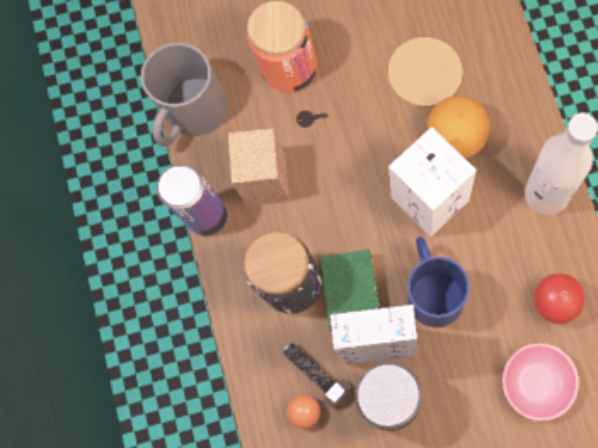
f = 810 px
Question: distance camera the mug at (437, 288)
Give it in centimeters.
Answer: 101.7 centimeters

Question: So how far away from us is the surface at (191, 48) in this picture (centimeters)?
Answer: 104.3 centimeters

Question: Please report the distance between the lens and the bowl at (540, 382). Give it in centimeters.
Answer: 96.8 centimeters

